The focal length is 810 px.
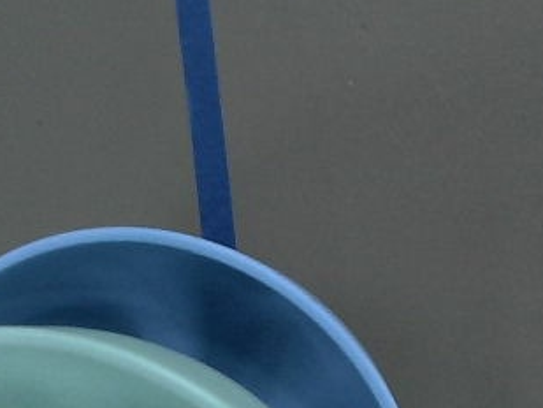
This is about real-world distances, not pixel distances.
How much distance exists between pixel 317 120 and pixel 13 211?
0.098 meters

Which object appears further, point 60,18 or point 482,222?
point 60,18

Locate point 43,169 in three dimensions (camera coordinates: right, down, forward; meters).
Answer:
(-0.069, -0.010, 0.249)

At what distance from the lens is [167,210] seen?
0.241 m

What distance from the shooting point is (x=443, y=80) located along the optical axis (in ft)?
0.731

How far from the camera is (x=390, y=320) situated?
0.745 ft

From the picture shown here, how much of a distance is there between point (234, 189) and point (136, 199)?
0.099 feet

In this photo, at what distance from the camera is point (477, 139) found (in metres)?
0.221

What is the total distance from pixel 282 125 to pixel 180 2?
0.047 metres

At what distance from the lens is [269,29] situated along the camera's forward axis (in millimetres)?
233

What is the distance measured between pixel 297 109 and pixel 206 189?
0.116ft

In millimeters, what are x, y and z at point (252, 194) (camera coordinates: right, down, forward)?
(-5, -3, 235)

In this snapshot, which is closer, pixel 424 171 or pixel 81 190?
pixel 424 171

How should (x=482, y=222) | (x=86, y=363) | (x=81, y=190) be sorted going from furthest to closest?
(x=81, y=190) > (x=482, y=222) > (x=86, y=363)

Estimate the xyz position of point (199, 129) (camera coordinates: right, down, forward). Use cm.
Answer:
(-2.1, -2.2, 23.9)

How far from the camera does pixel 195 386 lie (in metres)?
0.174

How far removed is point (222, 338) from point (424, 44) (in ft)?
0.326

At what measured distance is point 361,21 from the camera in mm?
228

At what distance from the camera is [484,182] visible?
22.1cm

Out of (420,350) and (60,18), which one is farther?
(60,18)

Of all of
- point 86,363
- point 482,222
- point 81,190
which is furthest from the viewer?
point 81,190

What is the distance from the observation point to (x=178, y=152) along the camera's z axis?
0.787ft
